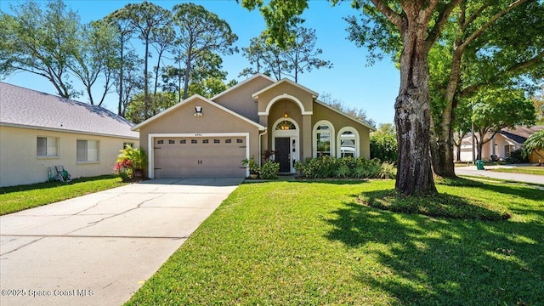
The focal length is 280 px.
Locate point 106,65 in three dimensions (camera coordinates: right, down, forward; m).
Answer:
(-16.81, -8.86, 28.69)

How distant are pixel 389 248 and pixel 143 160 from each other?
13071mm

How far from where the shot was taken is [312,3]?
395 inches

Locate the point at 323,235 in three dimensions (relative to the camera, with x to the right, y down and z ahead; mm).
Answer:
(876, 1412, 4805)

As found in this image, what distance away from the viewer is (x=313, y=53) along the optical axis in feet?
101

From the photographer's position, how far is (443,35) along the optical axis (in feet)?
42.7

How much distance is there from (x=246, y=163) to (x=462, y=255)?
1111 centimetres

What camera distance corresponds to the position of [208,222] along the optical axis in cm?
587

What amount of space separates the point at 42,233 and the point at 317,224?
5247mm

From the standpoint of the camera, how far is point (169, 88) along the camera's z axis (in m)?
33.6

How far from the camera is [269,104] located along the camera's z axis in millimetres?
15531

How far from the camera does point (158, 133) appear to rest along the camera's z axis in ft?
48.4

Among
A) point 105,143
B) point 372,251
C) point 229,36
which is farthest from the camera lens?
point 229,36

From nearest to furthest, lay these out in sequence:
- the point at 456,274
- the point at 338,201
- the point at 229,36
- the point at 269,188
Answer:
the point at 456,274
the point at 338,201
the point at 269,188
the point at 229,36

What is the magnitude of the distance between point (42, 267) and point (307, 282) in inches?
140

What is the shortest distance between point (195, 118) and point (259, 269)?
12.2m

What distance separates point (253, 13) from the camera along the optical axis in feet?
36.0

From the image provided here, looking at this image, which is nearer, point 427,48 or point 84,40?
point 427,48

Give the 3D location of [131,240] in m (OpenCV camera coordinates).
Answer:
(-2.44, 1.53, 4.89)

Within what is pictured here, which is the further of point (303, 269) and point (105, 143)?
point (105, 143)

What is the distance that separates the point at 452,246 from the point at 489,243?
64cm

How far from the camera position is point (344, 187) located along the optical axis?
10.6 metres
